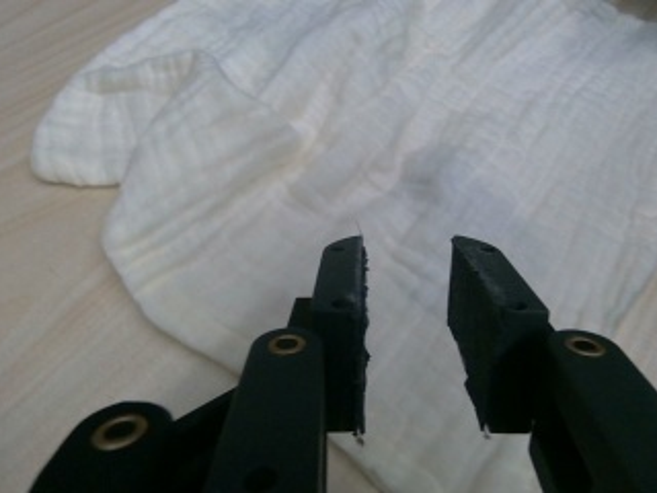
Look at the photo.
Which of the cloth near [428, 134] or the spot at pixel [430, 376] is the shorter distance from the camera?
The spot at pixel [430, 376]
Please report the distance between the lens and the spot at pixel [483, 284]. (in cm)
8.0 centimetres
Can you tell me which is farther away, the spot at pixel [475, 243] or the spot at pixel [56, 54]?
The spot at pixel [56, 54]
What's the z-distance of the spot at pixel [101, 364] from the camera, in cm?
15.3 centimetres
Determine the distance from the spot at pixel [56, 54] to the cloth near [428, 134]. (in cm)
17.7 centimetres
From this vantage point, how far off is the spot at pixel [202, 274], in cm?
16.8 centimetres
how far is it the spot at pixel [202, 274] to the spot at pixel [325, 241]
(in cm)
4.7 centimetres
